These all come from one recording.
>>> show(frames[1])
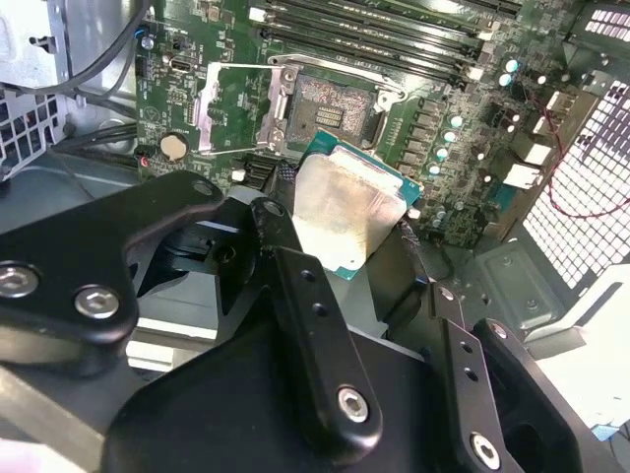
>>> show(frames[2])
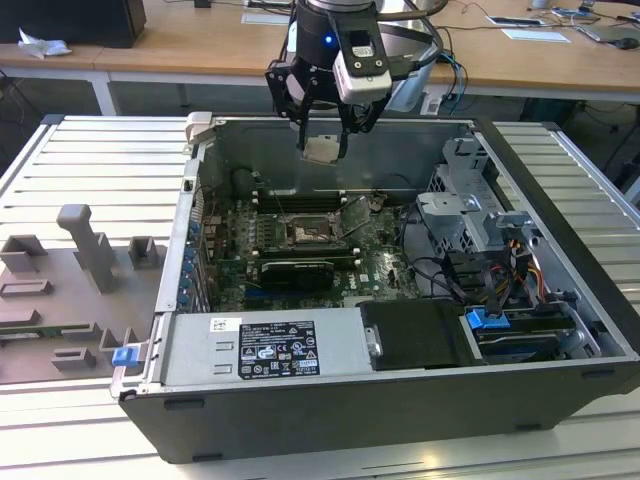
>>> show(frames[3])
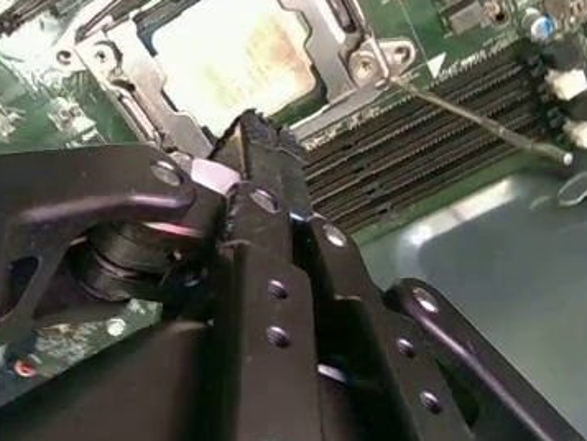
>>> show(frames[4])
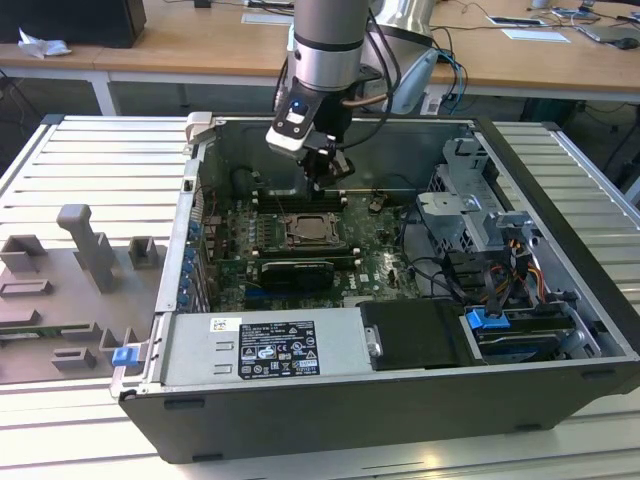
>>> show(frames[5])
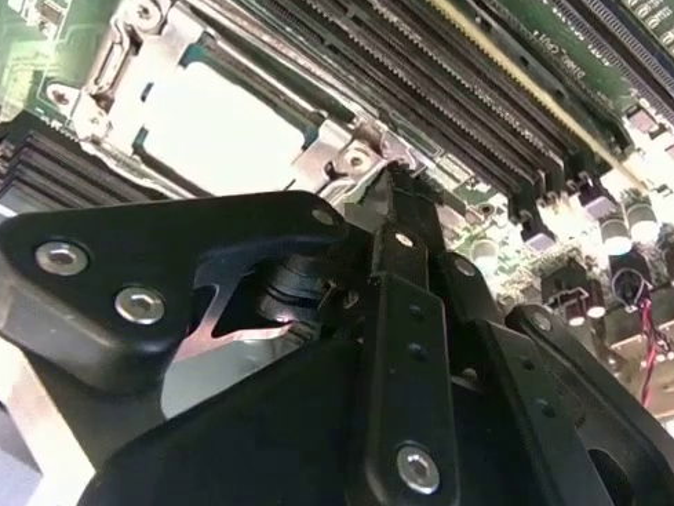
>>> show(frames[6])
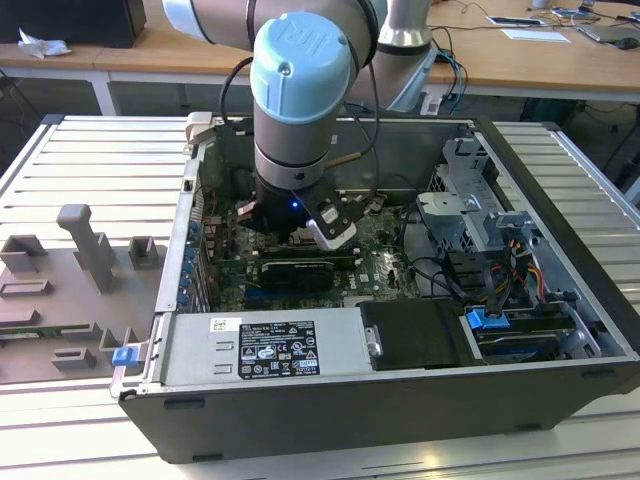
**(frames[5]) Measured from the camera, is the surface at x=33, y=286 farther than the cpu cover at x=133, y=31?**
No

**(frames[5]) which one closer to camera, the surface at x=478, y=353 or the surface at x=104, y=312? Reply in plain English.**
From the camera's viewpoint, the closer of the surface at x=478, y=353 and the surface at x=104, y=312 is the surface at x=104, y=312.

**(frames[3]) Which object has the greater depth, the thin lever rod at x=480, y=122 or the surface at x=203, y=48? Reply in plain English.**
Of the two, the thin lever rod at x=480, y=122 and the surface at x=203, y=48, the farther is the thin lever rod at x=480, y=122.

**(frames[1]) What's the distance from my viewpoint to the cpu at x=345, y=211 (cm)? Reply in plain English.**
In camera coordinates, the cpu at x=345, y=211 has a depth of 14.4 cm.

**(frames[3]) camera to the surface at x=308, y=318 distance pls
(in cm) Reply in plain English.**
Along the camera's viewing axis, the surface at x=308, y=318 is 9.2 cm out.

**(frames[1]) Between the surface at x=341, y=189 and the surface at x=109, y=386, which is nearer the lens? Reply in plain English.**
Of the surface at x=341, y=189 and the surface at x=109, y=386, the one nearer the lens is the surface at x=109, y=386.

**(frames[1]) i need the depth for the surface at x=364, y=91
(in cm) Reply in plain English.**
Along the camera's viewing axis, the surface at x=364, y=91 is 28.0 cm out.

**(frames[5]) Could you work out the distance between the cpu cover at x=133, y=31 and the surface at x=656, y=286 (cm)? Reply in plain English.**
The direct distance between the cpu cover at x=133, y=31 and the surface at x=656, y=286 works out to 18.0 cm.

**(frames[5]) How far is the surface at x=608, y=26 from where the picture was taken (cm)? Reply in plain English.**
The surface at x=608, y=26 is at a depth of 11.5 cm.

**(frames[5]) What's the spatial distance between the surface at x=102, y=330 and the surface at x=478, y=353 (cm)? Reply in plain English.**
The actual distance between the surface at x=102, y=330 and the surface at x=478, y=353 is close to 6.1 cm.

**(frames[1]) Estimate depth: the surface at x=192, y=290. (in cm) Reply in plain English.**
Looking through the camera, the surface at x=192, y=290 is about 24.3 cm away.

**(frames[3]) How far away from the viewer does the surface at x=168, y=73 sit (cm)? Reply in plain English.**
The camera is separated from the surface at x=168, y=73 by 20.2 cm.

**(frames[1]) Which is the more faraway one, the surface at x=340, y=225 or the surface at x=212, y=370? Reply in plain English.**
As for the surface at x=340, y=225 and the surface at x=212, y=370, the farther away is the surface at x=340, y=225.

